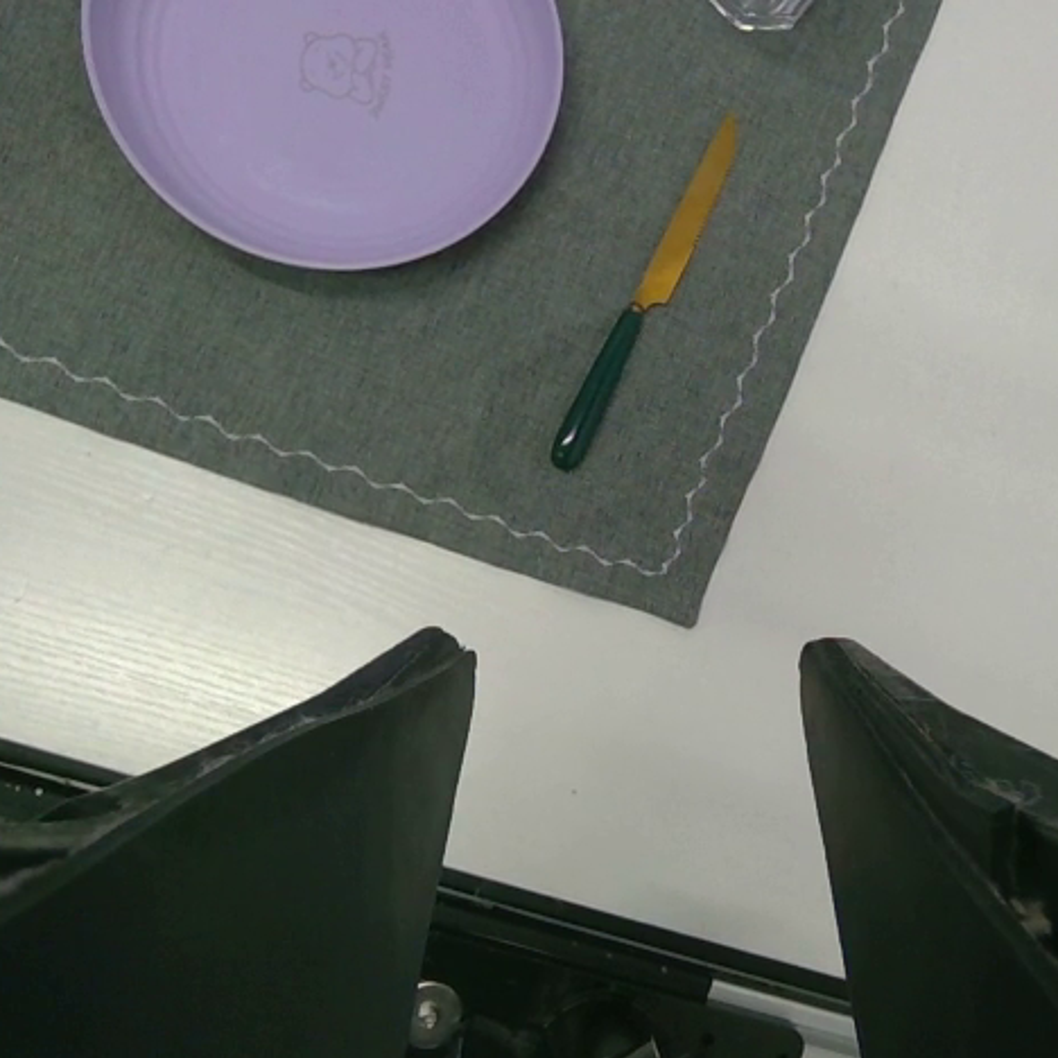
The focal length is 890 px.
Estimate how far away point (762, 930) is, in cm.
43.7
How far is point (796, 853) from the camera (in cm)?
44.0
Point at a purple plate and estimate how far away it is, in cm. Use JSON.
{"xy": [328, 134], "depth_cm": 40.0}
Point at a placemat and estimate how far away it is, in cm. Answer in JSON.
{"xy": [399, 396], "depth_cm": 40.7}
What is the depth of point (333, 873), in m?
0.086
